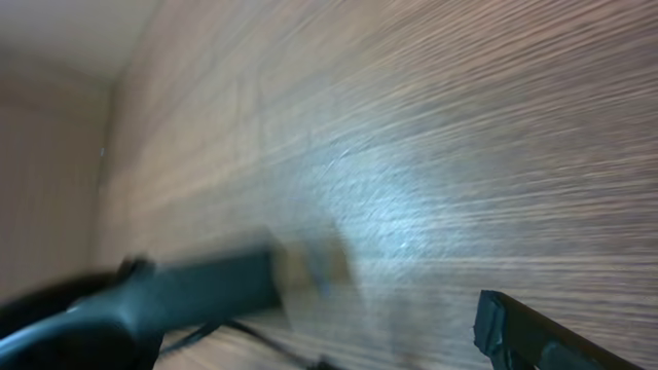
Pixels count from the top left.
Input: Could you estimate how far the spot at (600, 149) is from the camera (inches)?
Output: approximately 4.7 inches
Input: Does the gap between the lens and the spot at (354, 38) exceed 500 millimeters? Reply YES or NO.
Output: NO
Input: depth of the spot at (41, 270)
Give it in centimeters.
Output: approximately 65.4 centimeters
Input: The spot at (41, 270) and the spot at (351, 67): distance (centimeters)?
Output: approximately 76.5 centimeters
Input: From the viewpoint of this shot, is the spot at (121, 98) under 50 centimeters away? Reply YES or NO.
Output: NO
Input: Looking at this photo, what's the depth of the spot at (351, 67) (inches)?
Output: approximately 8.7 inches
